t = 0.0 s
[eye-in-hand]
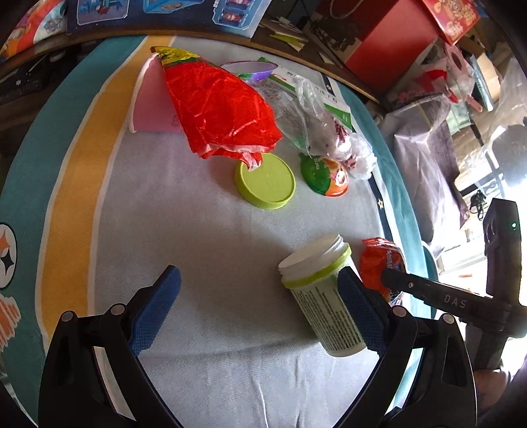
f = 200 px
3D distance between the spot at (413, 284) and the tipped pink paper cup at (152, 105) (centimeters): 26
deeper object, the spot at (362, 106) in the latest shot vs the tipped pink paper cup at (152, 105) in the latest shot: spot at (362, 106) in the latest shot
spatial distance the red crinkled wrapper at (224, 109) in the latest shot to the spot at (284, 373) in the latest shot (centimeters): 19
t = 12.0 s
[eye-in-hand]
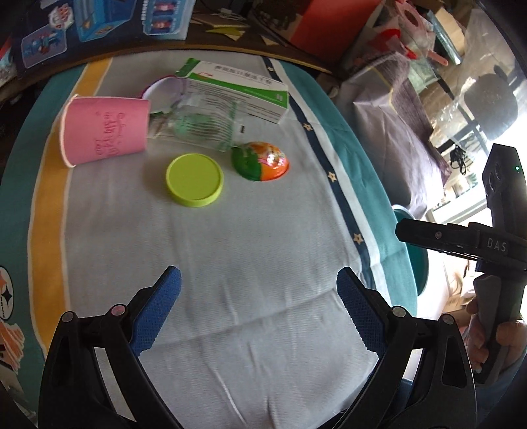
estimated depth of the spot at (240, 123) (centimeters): 24
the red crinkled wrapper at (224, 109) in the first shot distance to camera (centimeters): 10
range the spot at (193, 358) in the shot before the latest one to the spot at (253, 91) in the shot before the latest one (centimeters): 19
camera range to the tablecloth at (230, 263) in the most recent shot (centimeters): 17
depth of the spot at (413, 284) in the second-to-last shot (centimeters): 13
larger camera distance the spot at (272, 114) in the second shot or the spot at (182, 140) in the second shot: spot at (272, 114) in the second shot
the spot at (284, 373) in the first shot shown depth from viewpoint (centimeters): 12
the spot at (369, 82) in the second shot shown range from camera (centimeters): 40
